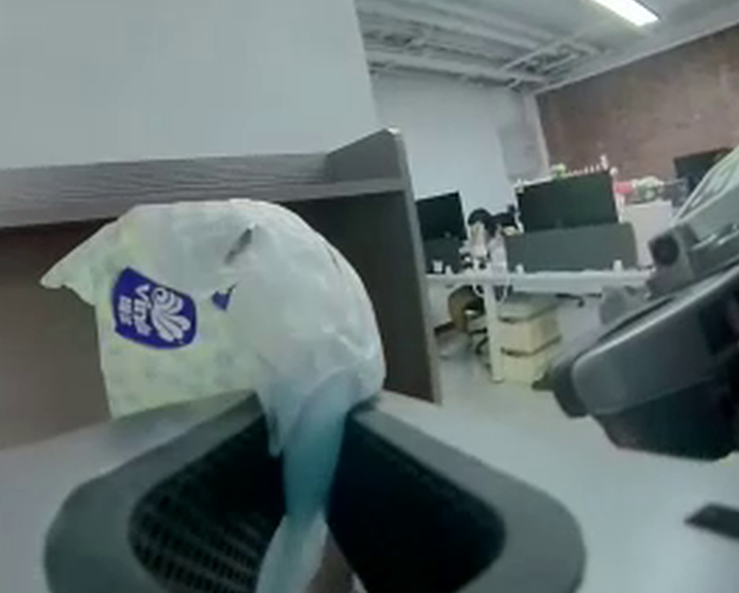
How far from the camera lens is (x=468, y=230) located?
3224 mm

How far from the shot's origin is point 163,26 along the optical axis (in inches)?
14.55

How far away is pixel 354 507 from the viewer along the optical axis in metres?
0.103

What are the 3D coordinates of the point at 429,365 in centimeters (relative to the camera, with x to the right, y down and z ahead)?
(6.0, 6.8, 43.0)

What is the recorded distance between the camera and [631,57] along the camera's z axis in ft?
13.194

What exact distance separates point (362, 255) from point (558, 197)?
230.4cm

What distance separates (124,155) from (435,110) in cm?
426.0

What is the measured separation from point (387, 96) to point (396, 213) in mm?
3827

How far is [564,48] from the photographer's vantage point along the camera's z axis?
3.973 metres

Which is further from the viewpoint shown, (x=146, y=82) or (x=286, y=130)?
(x=286, y=130)

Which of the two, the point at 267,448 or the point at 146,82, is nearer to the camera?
the point at 267,448

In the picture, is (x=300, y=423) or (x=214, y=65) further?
(x=214, y=65)

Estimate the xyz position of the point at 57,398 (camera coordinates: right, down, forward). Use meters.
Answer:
(-0.285, 0.111, 0.339)

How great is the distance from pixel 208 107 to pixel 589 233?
7.558 feet

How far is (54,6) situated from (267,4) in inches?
10.29

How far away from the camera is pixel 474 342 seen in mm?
3374

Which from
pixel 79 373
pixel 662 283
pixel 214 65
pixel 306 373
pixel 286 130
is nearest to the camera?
pixel 306 373

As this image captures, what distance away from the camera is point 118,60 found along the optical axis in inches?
13.67

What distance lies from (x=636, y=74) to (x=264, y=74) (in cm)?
529.6

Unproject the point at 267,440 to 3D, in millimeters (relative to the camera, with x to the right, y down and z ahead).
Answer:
(-23, 35, 100)

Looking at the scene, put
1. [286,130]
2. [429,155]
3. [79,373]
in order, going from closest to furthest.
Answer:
[79,373], [286,130], [429,155]

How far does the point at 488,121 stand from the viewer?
4.553 metres

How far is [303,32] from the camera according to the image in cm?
47.1
